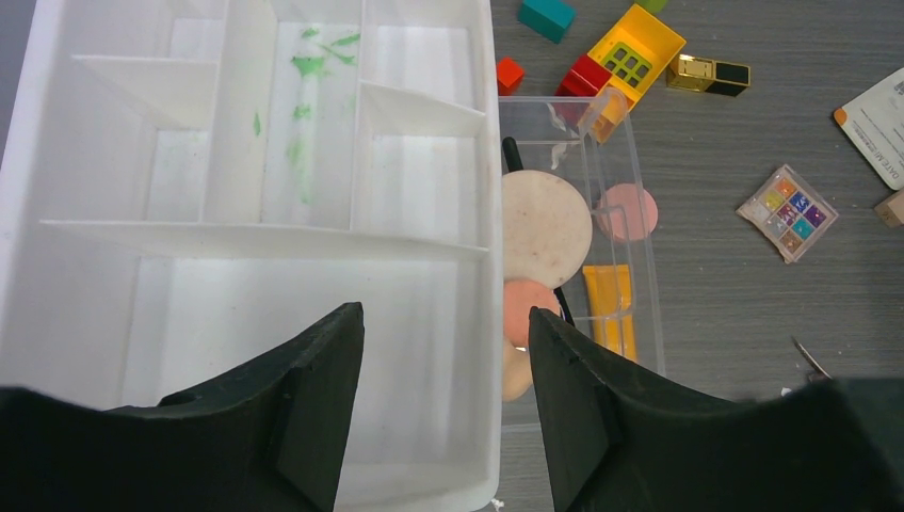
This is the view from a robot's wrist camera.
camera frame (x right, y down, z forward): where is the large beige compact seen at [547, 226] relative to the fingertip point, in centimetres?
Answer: 6.9, -4.1, 17.4
